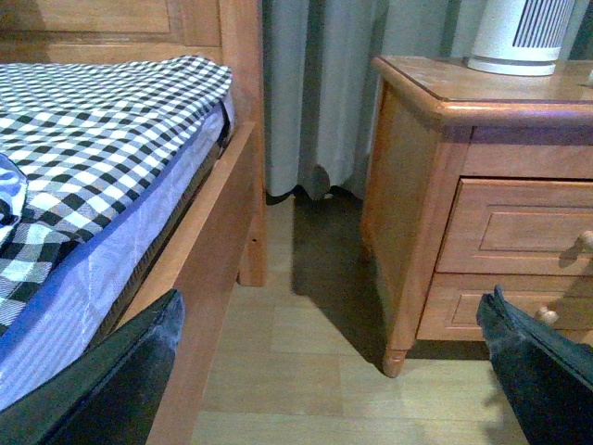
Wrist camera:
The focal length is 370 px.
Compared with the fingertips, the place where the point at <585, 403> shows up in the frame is lower.
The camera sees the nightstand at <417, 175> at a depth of 49 centimeters.
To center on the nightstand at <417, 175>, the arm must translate right.
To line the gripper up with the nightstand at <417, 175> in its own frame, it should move 15 centimeters right and 11 centimeters down.
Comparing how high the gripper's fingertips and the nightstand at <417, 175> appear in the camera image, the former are lower.
